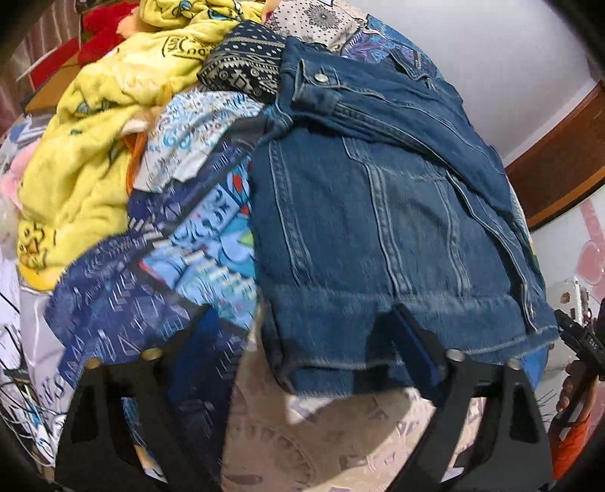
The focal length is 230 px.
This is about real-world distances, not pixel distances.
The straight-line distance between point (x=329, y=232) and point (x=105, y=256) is 22.1 cm.
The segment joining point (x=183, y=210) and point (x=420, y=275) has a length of 19.1 cm.
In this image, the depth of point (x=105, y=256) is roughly 17.3 cm.
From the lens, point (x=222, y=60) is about 22.2 cm away.
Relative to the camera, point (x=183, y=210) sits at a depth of 18.0 cm.
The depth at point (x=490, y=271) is 14.7 cm.
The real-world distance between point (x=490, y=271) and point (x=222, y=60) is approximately 38.5 cm.
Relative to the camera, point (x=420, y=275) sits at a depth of 13.7 cm.
